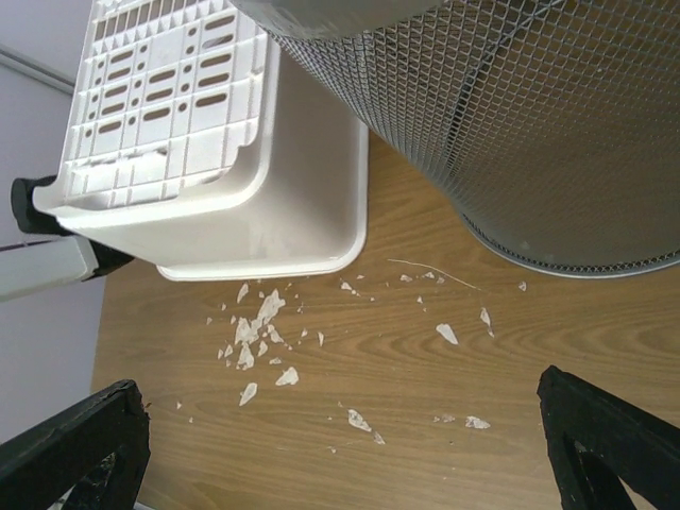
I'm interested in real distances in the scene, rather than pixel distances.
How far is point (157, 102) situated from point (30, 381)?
0.59 meters

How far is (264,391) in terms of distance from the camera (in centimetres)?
45.5

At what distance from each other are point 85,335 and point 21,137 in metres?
0.38

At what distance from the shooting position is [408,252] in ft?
1.23

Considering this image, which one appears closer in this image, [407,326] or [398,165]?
[407,326]

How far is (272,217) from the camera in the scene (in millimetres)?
333

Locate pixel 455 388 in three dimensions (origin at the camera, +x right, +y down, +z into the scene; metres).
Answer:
(0.089, 0.103, 0.324)

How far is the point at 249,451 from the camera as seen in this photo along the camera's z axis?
1.479ft

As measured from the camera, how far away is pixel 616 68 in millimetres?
112

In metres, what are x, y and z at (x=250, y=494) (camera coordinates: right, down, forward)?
(-0.097, 0.252, 0.437)

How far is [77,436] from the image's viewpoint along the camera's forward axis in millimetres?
72

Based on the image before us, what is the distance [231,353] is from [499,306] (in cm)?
32.5

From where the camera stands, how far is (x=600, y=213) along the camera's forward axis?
0.656 feet

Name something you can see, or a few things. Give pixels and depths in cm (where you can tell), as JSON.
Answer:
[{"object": "tub", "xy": [170, 106], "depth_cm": 38.1}, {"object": "silver mesh bin", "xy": [531, 106]}]

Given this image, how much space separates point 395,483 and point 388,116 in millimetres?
305

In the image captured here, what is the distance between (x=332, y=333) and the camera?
16.21 inches

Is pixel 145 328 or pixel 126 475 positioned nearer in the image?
pixel 126 475

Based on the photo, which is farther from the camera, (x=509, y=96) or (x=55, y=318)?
(x=55, y=318)
